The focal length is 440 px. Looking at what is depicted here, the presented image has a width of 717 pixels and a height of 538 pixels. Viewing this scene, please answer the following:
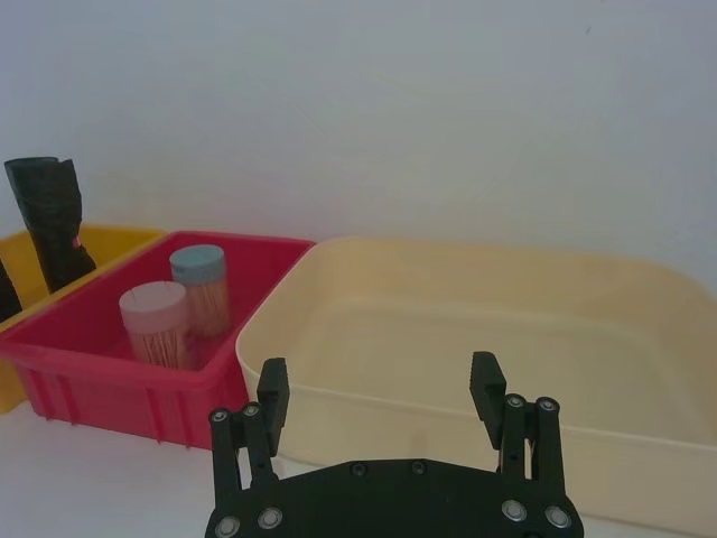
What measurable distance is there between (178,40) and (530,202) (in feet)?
1.367

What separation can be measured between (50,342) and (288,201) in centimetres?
28.0

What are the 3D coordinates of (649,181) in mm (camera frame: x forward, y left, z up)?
(412, -273, 83)

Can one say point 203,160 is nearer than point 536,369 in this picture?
No

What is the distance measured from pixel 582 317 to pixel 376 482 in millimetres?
387

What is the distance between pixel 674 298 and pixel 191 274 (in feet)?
1.442

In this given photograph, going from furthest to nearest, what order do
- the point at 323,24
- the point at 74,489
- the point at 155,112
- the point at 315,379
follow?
the point at 155,112 > the point at 323,24 > the point at 315,379 > the point at 74,489

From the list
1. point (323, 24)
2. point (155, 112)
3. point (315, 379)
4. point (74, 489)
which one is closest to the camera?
point (74, 489)

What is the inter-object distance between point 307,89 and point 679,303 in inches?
16.40

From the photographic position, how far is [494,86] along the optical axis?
1.363 feet

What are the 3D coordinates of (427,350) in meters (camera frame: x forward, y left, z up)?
(0.405, -0.061, -0.075)

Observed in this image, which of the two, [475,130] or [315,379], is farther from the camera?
[475,130]

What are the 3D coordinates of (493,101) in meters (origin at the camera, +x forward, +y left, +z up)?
(0.422, -0.128, 0.161)

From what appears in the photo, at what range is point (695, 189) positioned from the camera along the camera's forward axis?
405 millimetres

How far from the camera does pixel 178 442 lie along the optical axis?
0.310 m

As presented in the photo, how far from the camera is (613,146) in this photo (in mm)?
409

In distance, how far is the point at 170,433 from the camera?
0.306 m

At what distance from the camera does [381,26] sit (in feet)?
1.374

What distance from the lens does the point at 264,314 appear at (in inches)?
13.04

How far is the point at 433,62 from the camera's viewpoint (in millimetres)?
421

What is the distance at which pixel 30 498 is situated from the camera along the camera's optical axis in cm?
27.5

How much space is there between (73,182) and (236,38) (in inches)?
8.72
